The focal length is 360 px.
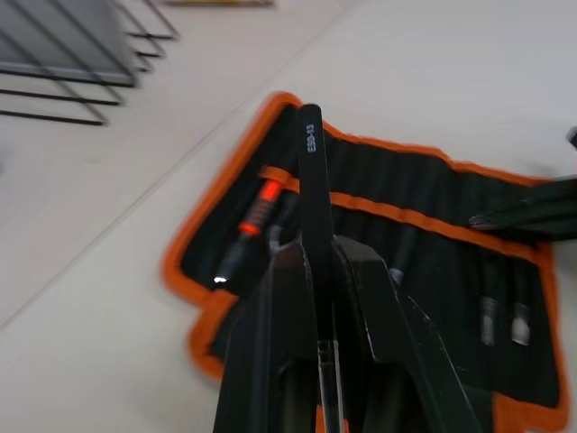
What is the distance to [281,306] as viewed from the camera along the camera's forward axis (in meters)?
0.064

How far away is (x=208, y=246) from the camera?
0.222 metres

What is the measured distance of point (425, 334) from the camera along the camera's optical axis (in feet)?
0.202

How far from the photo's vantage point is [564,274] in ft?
0.670

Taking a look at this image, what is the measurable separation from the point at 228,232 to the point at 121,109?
8.04 inches

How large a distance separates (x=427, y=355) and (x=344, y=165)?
8.30 inches

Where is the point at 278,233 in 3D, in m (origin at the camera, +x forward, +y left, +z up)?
(0.225, 0.006, -0.010)

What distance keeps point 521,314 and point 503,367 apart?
0.033 metres

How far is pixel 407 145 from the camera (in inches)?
10.58

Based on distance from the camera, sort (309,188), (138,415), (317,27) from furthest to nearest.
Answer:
(317,27), (138,415), (309,188)

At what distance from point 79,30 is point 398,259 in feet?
1.025

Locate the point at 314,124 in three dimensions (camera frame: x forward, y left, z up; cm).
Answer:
(12.5, -0.9, 3.3)

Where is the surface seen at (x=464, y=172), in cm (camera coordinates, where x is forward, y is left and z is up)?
(25.1, -12.6, 3.2)

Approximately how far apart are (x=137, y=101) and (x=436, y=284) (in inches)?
12.53

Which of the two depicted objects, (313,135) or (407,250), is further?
(407,250)

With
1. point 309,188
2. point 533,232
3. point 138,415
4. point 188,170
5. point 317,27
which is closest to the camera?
point 309,188

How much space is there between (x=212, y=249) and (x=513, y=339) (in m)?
0.175

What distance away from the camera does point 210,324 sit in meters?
0.189

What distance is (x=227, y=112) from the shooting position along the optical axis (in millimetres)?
329

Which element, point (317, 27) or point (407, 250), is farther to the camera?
point (317, 27)

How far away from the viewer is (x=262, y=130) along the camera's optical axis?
11.07 inches

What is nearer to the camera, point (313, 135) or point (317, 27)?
point (313, 135)

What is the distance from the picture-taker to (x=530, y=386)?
168mm
